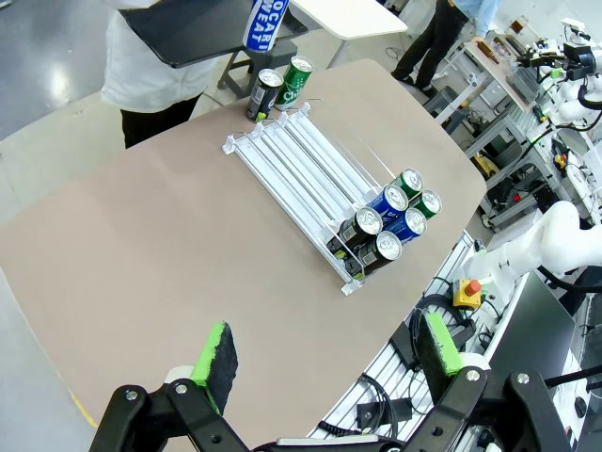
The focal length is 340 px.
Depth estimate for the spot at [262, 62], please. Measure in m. 0.633m.
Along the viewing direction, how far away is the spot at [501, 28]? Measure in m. 2.778m.
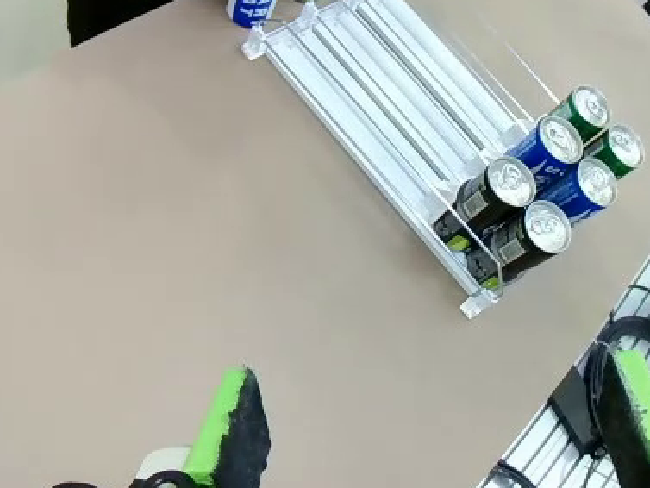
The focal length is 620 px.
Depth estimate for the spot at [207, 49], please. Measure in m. 0.653m.
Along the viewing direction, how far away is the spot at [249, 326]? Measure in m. 0.563m.
